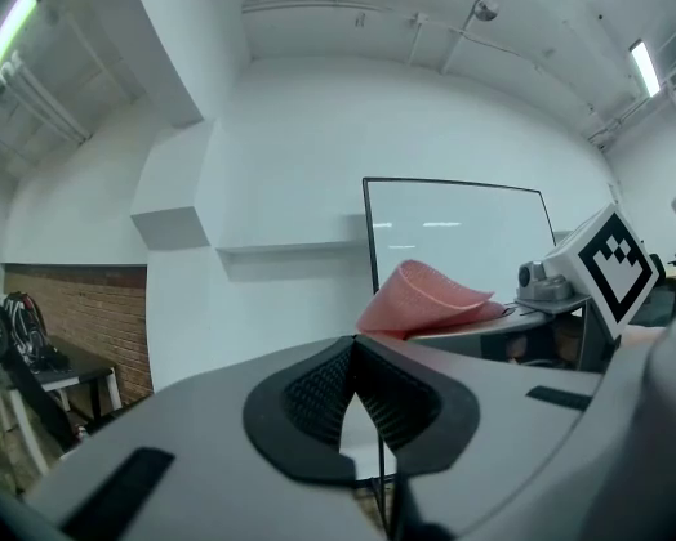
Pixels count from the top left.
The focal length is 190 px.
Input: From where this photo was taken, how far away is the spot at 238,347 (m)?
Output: It's about 0.948 meters away.
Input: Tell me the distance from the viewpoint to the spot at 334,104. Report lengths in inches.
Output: I'd say 39.3 inches.
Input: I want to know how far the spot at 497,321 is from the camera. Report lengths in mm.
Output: The spot at 497,321 sits about 110 millimeters away.
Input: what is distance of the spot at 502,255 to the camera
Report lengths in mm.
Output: Somewhere near 769 millimeters.
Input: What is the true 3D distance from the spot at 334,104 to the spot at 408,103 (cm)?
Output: It comes to 55.6 centimeters.
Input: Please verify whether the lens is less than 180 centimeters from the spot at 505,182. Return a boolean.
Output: True
